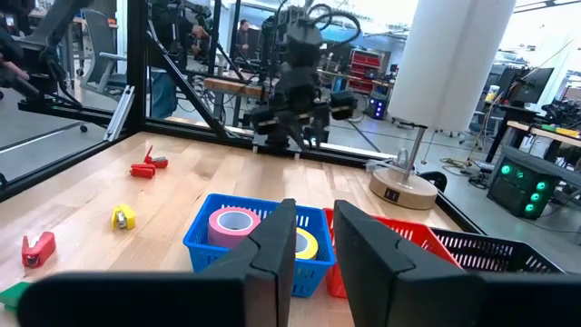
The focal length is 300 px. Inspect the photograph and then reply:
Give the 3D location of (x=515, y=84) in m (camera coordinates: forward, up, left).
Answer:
(3.759, 1.009, -2.913)

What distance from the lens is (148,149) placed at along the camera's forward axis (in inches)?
25.13

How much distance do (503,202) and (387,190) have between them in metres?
3.511

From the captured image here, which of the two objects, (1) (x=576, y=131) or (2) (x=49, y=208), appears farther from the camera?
(1) (x=576, y=131)

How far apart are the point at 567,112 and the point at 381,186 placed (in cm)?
425.8

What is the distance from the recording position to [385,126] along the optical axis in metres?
4.687

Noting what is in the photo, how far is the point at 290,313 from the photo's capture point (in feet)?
0.974

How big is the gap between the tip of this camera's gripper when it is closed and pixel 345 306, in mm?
256

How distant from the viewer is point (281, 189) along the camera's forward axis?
0.570m

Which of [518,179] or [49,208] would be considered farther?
[518,179]

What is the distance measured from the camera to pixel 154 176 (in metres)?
0.525

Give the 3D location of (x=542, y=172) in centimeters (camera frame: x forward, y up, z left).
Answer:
(298.1, -8.9, -258.9)

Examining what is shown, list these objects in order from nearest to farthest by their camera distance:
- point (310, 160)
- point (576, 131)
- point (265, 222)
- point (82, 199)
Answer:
point (265, 222)
point (82, 199)
point (310, 160)
point (576, 131)

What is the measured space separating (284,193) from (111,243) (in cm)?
29.4

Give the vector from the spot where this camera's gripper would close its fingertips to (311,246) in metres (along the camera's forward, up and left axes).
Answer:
(0.210, -0.071, -0.014)

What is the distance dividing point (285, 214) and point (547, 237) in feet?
11.870

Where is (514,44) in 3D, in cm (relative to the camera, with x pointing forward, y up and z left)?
(401.4, 163.9, -309.9)

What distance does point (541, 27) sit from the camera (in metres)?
3.810

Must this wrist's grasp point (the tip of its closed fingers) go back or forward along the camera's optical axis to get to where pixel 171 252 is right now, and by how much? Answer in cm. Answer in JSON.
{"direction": "forward", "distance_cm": 24.1}

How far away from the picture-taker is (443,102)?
1.713 feet

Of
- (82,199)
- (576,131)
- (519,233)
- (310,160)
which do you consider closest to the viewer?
(82,199)

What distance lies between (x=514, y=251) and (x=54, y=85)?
1009 millimetres

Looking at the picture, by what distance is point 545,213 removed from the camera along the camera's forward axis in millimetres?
3279

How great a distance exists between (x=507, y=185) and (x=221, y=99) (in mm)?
3266

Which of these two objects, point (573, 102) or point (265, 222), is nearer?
point (265, 222)

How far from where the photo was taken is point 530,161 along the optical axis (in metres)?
3.246

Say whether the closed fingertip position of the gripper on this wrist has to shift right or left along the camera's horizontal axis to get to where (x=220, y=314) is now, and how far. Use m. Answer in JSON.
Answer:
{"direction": "left", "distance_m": 0.019}
